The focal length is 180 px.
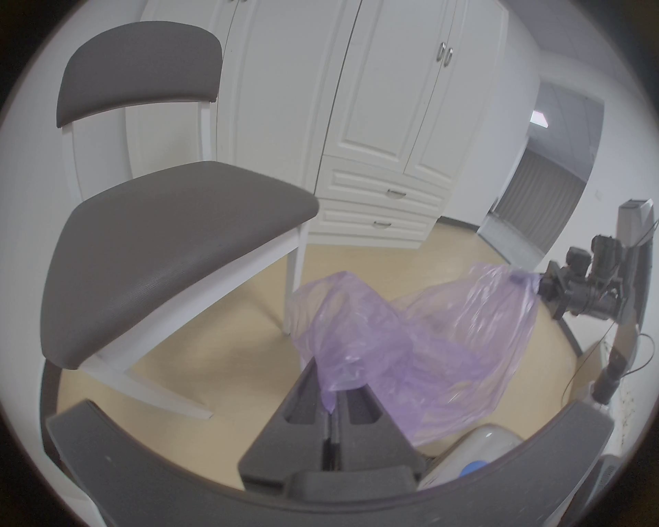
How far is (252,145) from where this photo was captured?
1.772 feet

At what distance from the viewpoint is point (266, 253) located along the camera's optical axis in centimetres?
25.2

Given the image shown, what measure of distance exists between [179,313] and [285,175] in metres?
0.647

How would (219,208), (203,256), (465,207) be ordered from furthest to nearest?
(465,207) → (219,208) → (203,256)

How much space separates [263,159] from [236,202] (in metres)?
0.510

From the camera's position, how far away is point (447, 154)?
2.337ft

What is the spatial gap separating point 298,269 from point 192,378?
42.9 cm

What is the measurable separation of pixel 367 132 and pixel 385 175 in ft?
0.701

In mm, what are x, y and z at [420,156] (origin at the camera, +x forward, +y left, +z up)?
(703, -434, 509)

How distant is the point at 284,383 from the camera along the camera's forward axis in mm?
425

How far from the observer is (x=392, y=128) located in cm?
59.9

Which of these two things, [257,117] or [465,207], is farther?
[465,207]

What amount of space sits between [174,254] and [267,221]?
0.103 meters

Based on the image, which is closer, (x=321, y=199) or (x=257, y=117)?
(x=257, y=117)

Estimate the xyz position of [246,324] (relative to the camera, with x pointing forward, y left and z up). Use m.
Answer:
(0.526, 0.264, -0.193)

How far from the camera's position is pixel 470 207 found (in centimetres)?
172.3

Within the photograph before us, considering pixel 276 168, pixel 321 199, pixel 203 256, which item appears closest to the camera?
pixel 203 256

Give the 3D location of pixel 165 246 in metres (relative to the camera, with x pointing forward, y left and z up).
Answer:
(0.124, 0.146, 0.016)

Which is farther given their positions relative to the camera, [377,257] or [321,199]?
[377,257]

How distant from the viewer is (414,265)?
39.79 inches

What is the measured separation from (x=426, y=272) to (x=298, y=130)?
0.976m

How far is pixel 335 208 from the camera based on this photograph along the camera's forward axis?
81.1 cm

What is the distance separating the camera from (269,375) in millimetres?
429
